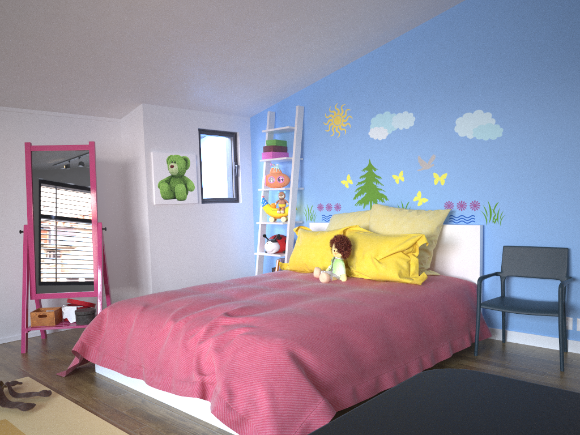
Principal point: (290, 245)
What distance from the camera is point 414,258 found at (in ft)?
10.7

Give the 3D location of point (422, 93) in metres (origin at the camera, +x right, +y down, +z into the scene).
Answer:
(0.99, -1.14, 3.75)

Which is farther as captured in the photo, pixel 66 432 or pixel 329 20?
pixel 329 20

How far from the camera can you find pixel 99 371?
3.04 m

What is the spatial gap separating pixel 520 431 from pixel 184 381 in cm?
189

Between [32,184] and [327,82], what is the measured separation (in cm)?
250

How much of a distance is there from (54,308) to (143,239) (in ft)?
3.03

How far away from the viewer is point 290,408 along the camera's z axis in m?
1.95

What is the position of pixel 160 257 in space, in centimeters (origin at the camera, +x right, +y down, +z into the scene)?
(-112, 11, 433)

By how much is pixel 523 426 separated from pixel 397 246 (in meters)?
2.73

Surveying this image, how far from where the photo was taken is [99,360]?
2.80m

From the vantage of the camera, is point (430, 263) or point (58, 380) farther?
point (430, 263)

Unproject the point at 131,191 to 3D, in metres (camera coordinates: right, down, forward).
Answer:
(-1.39, -0.47, 4.38)

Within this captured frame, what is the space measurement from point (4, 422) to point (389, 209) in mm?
2725

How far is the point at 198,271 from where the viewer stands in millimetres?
4636

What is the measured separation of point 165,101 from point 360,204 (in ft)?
6.06

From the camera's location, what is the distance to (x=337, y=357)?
2.24m

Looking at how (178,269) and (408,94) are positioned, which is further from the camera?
(178,269)

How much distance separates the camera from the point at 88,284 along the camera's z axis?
3679 millimetres

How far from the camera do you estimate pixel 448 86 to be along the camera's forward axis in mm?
3608

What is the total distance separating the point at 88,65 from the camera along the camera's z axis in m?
3.35

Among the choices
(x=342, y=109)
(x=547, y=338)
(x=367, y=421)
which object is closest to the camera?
(x=367, y=421)

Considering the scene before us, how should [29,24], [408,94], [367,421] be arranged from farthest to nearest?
[408,94]
[29,24]
[367,421]
